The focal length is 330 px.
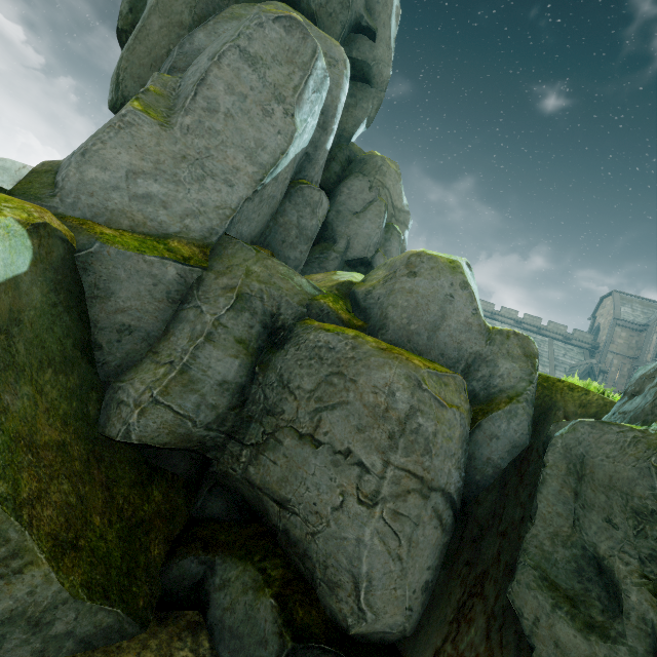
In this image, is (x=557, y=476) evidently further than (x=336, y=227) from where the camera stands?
No

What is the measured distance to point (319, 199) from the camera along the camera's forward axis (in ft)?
39.4

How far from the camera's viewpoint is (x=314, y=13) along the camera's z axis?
12453 millimetres

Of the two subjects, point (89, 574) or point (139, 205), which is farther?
point (139, 205)

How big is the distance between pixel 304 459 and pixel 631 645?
4.73 meters

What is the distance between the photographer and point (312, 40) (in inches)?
376

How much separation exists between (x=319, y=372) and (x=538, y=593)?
15.5 ft

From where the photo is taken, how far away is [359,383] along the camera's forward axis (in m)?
5.91

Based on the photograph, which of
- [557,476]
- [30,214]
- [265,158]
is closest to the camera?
[557,476]

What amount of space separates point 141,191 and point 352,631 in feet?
31.2

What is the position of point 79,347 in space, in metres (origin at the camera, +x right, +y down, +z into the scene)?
(-4.57, 0.35, 6.03)

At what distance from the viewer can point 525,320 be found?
145 feet

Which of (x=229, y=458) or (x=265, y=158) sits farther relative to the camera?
(x=265, y=158)

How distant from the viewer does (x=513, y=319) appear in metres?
44.4

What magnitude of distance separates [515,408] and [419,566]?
11.8ft

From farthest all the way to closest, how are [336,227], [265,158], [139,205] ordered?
[336,227] > [265,158] > [139,205]

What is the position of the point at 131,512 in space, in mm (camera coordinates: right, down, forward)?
(-3593, 3368, 6004)

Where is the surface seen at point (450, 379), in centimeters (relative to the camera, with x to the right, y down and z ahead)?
(238, 99, 642)

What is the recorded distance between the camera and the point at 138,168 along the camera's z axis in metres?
7.53

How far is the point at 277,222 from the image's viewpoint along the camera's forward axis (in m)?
11.2

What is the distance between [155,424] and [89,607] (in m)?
2.54

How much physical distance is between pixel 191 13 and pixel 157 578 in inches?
605

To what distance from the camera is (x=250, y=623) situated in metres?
5.32
